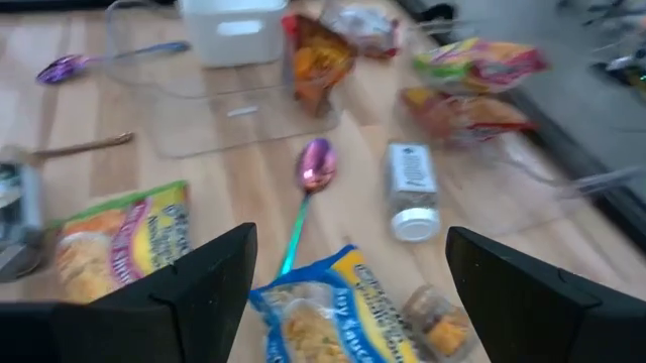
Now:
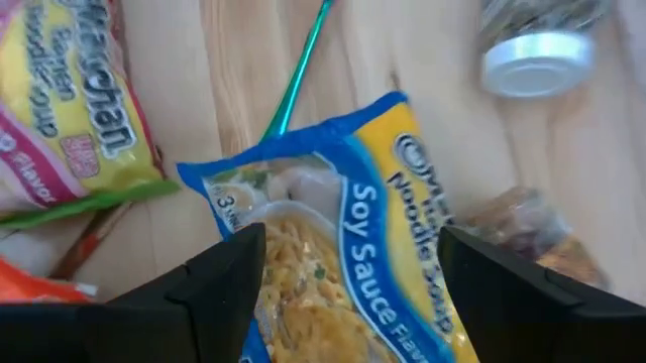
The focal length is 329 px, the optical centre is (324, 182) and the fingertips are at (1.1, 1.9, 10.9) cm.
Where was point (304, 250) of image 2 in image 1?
[315, 327]
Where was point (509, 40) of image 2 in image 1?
[400, 212]
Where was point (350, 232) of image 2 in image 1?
[338, 314]
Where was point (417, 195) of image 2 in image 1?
[369, 292]
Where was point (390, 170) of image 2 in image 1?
[353, 282]
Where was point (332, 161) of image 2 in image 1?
[322, 280]
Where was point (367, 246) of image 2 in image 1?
[349, 321]
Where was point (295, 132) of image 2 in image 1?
[297, 270]
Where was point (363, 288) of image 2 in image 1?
[351, 346]
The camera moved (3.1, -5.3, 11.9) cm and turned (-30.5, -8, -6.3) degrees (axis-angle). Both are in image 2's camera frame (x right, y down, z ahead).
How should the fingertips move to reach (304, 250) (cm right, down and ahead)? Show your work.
Match in image 1: (315, 327)
Lens distortion: small
Without the rotation = (315, 327) rotated by (30.5, 8, 6.3) degrees = (356, 144)
Shift in y = 144 - 250 = -106 px
Pixels from centre = 144 - 182 = -38 px
Depth = (focal length * move down - pixels from centre * move ahead) / shift = (329 * (-5.3) - (-38) * 11.9) / (-106) = (-1743.7 - (-452.2)) / (-106) = -1291.5 / (-106) = 12.2 cm
Right of the camera = (x - centre x) * depth / focal length = (304 - 324) * 12.2 / 329 = -0.7 cm
Down from the camera = (y - centre y) * depth / focal length = (250 - 182) * 12.2 / 329 = 2.5 cm
Offset = (right, down, depth) - fingertips = (-0.7, 2.5, 12.2) - (1.1, 1.9, 10.9) = (-1.8, 0.6, 1.3) cm
Between the fingers? maybe
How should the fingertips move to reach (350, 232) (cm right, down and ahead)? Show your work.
Match in image 1: (338, 314)
Lens distortion: small
Without the rotation = (338, 314) rotated by (30.5, 8, 6.3) degrees = (379, 136)
Shift in y = 136 - 232 = -96 px
Pixels from centre = 136 - 182 = -46 px
Depth = (focal length * move down - pixels from centre * move ahead) / shift = (329 * (-5.3) - (-46) * 11.9) / (-96) = (-1743.7 - (-547.4)) / (-96) = -1196.3 / (-96) = 12.5 cm
Right of the camera = (x - centre x) * depth / focal length = (350 - 324) * 12.5 / 329 = 1.0 cm
Down from the camera = (y - centre y) * depth / focal length = (232 - 182) * 12.5 / 329 = 1.9 cm
Offset = (right, down, depth) - fingertips = (1.0, 1.9, 12.5) - (1.1, 1.9, 10.9) = (-0.1, 0.0, 1.6) cm
Between the fingers? maybe
